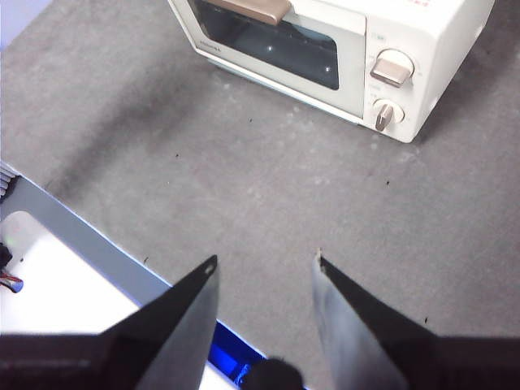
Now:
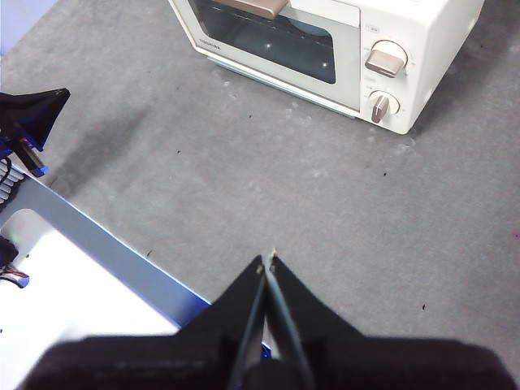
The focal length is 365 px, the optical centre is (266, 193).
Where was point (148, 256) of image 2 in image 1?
[145, 262]
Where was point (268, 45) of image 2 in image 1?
[270, 49]
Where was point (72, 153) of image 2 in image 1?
[69, 155]
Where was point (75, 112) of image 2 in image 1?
[72, 113]
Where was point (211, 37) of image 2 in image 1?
[212, 39]
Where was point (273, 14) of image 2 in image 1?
[275, 20]
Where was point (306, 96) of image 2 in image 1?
[308, 101]
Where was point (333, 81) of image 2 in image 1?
[336, 87]
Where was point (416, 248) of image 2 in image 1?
[419, 259]
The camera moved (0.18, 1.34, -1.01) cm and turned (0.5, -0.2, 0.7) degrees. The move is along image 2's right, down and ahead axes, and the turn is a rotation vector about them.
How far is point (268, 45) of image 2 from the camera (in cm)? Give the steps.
Match in image 1: (270, 49)
Lens distortion: small
Without the rotation = (270, 49) rotated by (-0.5, 0.2, -0.7) degrees = (270, 53)
Disparity in y = 53 - 45 = 8 px, too small to triangulate
Depth ≈ 48.2 cm
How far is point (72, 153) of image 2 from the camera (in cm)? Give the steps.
Match in image 1: (69, 155)
Lens distortion: small
Without the rotation = (69, 155) rotated by (-0.5, 0.2, -0.7) degrees = (70, 161)
Disparity in y = 161 - 153 = 8 px, too small to triangulate
Depth ≈ 60.3 cm
